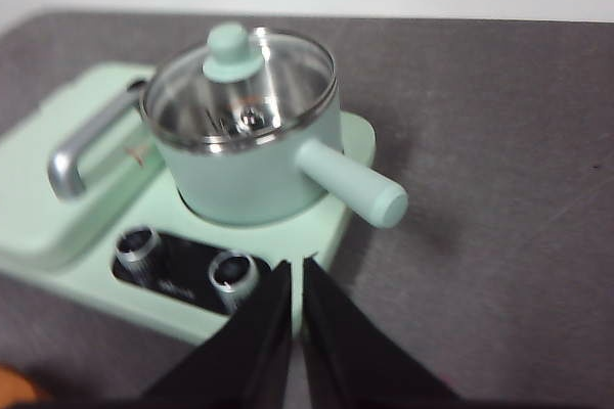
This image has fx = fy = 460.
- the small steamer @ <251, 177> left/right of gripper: left
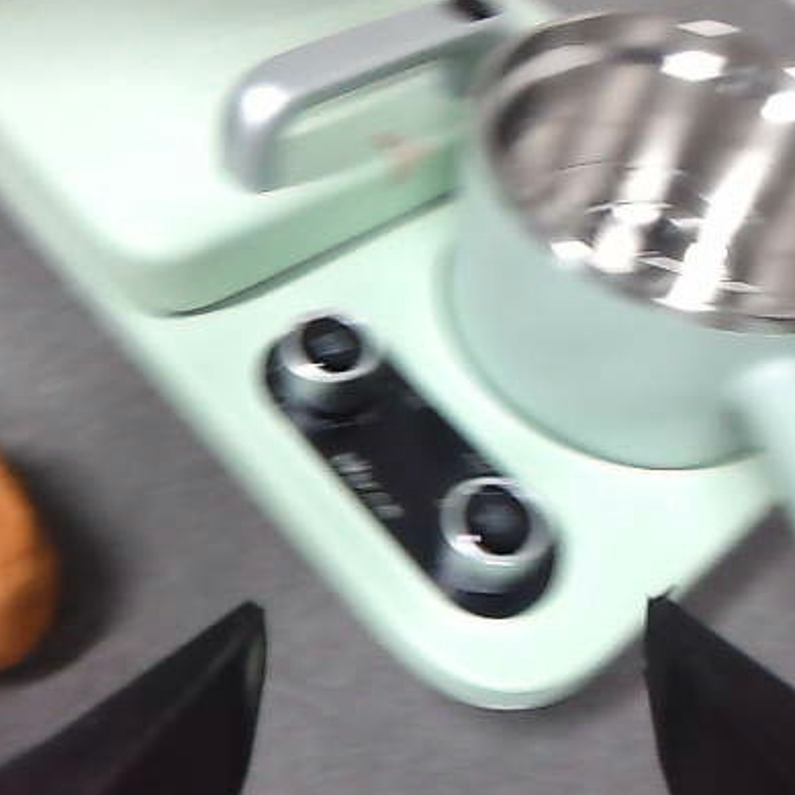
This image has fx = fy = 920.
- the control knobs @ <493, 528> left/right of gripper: right
